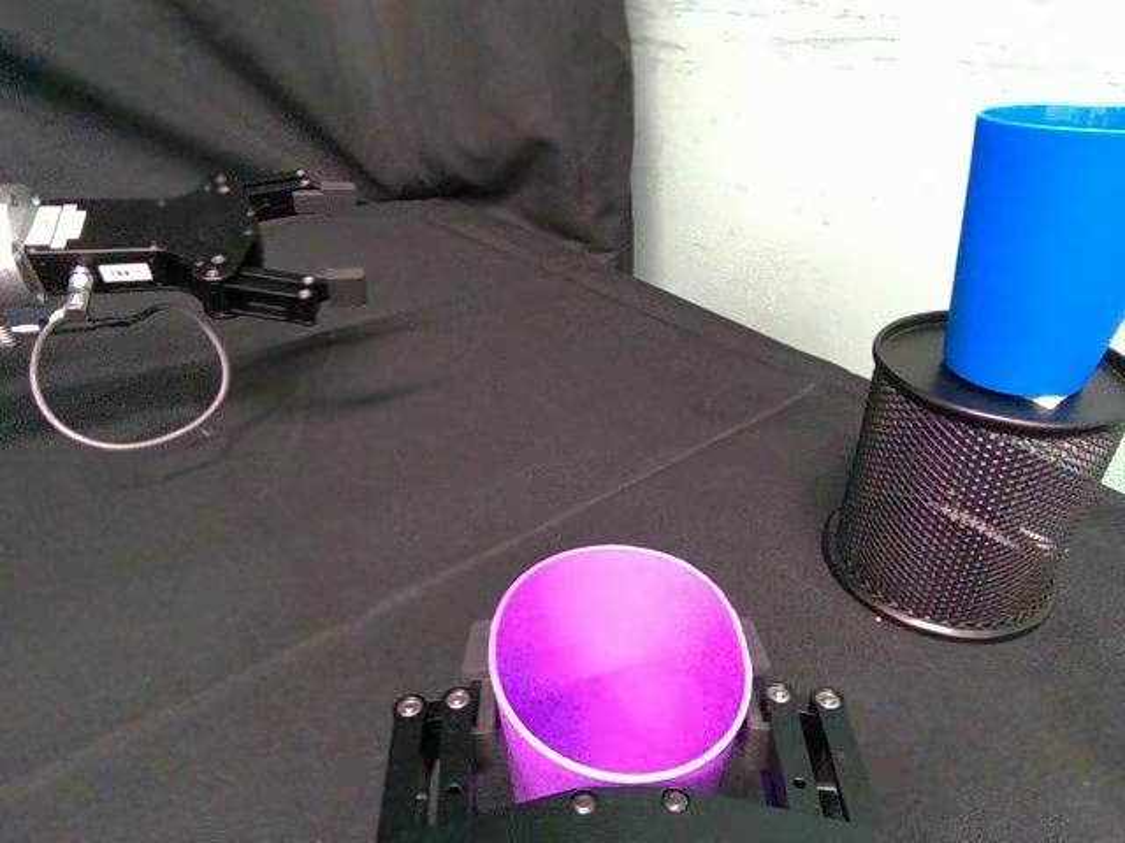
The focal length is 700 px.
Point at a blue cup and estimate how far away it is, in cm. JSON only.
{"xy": [1037, 246], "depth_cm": 19.8}
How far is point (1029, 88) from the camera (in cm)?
54.0
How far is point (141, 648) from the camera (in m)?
0.266
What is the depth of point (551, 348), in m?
0.482
